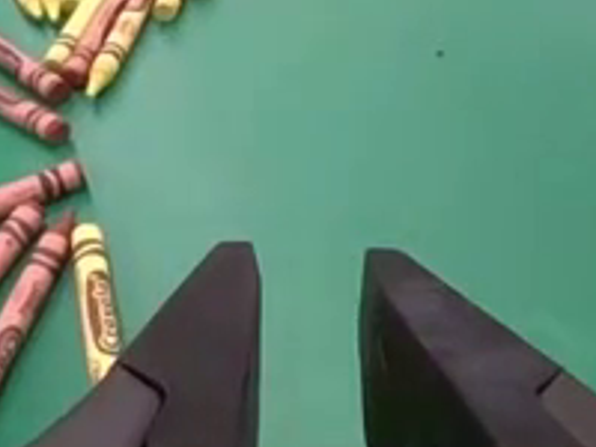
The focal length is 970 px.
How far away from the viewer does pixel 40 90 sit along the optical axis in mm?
330

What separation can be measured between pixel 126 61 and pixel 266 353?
5.66 inches

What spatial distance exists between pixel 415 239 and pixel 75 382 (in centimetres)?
9.8

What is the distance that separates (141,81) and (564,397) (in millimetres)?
278

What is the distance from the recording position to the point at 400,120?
30.9 cm

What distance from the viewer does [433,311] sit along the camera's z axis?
0.299 feet

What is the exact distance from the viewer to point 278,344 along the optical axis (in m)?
0.252

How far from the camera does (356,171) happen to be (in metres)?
0.295

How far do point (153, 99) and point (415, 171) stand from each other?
9.6 centimetres

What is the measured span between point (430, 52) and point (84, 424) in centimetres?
28.2

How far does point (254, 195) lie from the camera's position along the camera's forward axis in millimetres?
292

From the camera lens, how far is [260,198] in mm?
290

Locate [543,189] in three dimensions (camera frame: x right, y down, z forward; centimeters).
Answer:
(6.8, -1.0, 28.1)

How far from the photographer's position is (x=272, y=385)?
0.796 ft

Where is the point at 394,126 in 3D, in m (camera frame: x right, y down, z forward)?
(0.030, -0.030, 0.307)

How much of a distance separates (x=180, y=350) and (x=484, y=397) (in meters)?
0.024

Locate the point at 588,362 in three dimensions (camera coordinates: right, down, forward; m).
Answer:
(0.068, 0.032, 0.240)

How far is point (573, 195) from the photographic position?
0.279 meters
